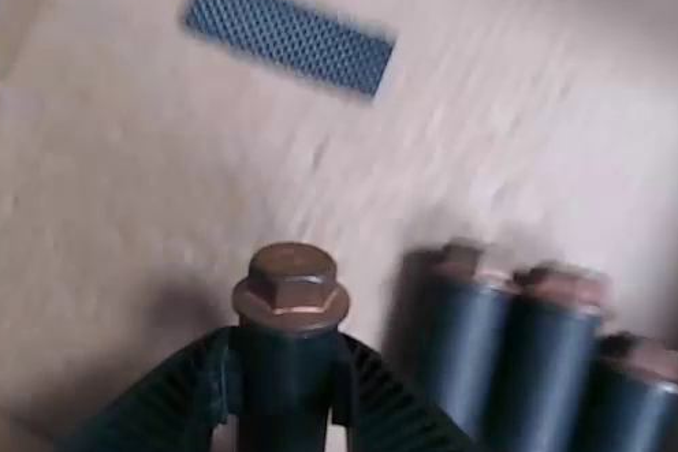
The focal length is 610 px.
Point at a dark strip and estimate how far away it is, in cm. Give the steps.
Location: (286, 29)
Edges: (273, 67), (299, 1)
Span in pixels = sqrt((299 - 273)**2 + (67 - 1)**2) = 71 px
Physical span ~ 1.7 cm
Distance = focal length * physical span / span in pixels = 610 * 1.7 / 71 = 14.6 cm
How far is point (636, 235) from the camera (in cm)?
14.9
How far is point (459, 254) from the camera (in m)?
0.141
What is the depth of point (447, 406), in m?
0.136
